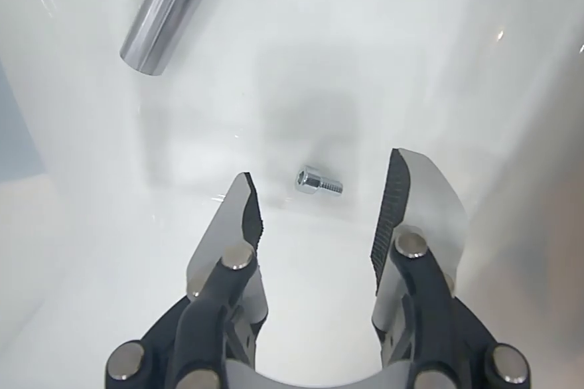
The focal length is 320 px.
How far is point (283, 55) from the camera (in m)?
0.136
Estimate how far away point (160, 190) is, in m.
0.167
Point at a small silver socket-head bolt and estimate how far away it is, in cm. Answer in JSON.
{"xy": [319, 182], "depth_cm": 15.7}
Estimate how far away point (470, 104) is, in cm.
14.2
